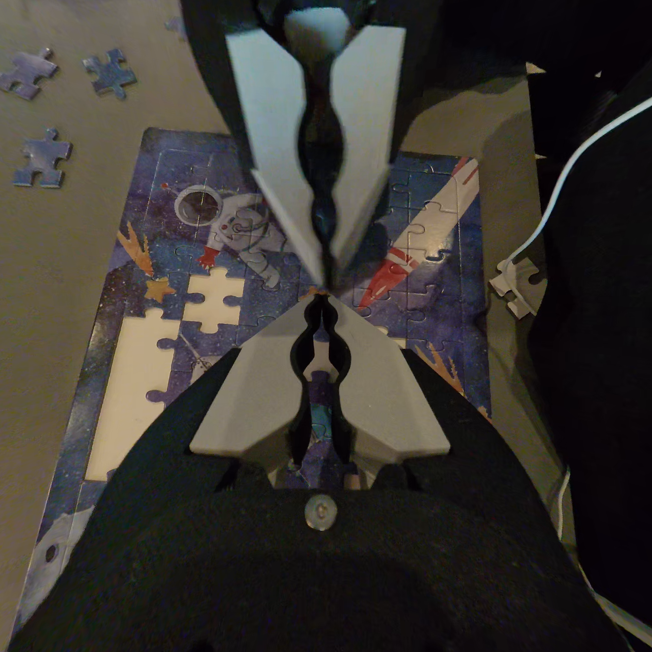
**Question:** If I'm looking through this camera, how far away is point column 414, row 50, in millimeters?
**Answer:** 96mm

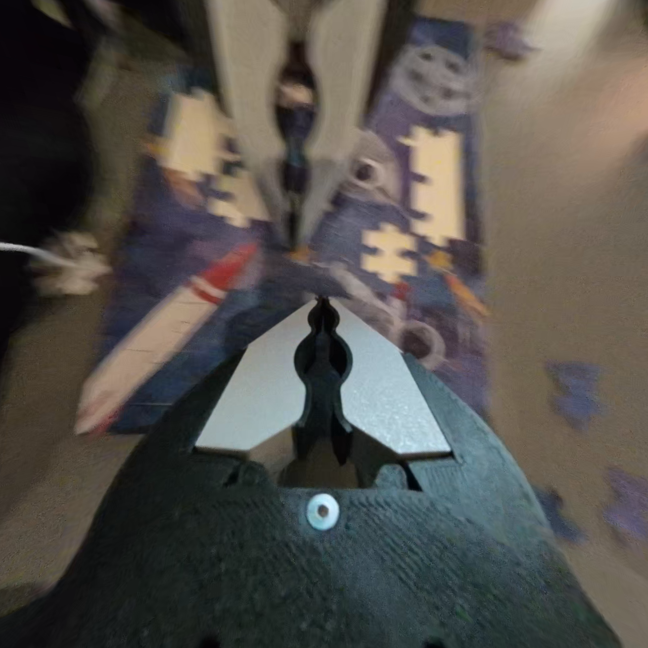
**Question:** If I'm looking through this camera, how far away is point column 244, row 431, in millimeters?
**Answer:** 68mm

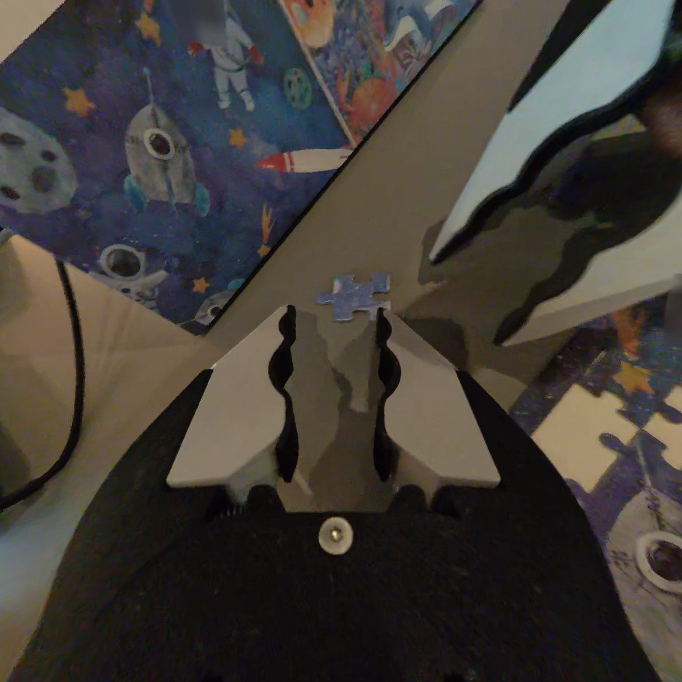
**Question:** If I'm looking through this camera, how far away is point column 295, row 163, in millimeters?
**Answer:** 161mm

